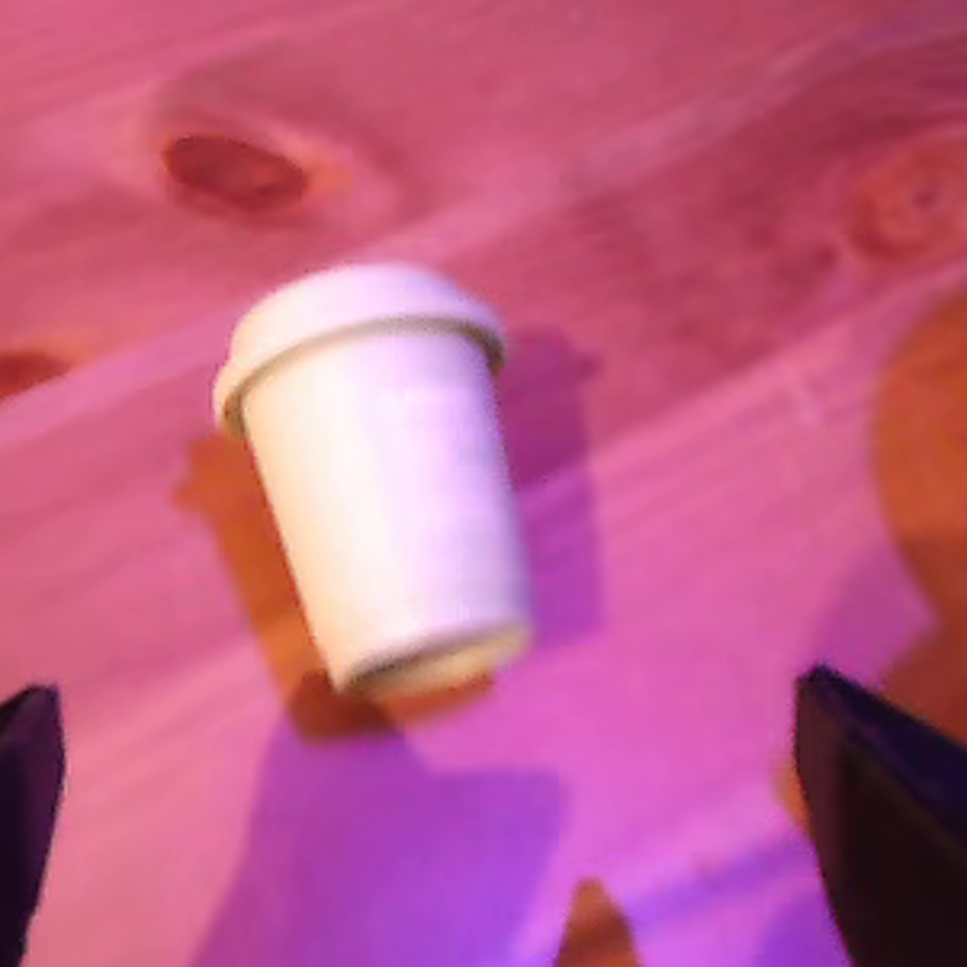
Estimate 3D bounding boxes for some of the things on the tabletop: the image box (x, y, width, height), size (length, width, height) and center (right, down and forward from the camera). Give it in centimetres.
- white paper cup: [215, 263, 315, 431], [4.0, 3.1, 3.4], [-1.1, 0.2, 16.5] cm

